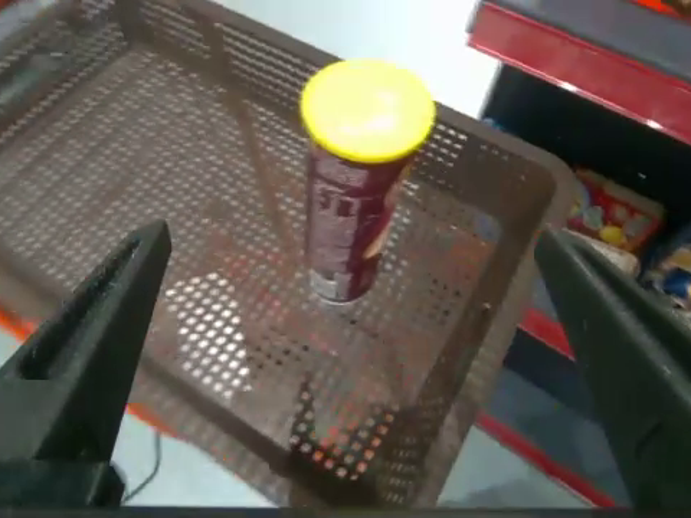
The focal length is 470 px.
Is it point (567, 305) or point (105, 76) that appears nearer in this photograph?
point (567, 305)

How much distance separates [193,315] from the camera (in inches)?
16.96

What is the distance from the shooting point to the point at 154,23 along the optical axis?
54.2 cm

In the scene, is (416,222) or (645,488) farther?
(416,222)

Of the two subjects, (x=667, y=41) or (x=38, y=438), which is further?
(x=667, y=41)

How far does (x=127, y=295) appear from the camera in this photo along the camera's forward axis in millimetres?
95

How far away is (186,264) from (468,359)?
10.68 inches

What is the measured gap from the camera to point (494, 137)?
1.506 ft

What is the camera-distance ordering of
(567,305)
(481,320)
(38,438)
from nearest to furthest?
(38,438) → (567,305) → (481,320)

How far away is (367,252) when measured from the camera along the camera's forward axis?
0.36 meters

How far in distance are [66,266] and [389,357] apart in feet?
1.03

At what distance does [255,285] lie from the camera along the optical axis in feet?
1.47

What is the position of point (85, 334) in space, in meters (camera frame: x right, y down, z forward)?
(-0.048, 0.014, 0.084)

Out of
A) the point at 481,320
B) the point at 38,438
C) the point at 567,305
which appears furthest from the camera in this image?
the point at 481,320

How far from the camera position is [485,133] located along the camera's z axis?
45.8 cm

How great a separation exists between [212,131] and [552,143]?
531 mm

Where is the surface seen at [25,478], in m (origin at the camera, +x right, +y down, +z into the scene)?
(-0.043, 0.029, 0.059)

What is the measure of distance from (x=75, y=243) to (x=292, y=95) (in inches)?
10.73

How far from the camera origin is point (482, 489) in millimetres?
1019

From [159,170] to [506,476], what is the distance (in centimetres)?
94.3

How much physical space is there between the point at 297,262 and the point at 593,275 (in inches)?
14.55

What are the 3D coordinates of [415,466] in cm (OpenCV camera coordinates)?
(4.8, 14.7, 33.5)

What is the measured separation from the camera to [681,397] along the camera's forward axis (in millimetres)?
78
